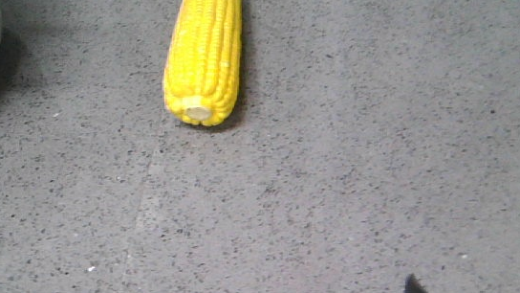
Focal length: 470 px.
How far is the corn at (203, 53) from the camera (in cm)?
33.0
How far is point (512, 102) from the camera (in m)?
0.339
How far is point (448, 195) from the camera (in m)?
0.300
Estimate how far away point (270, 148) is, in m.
0.328
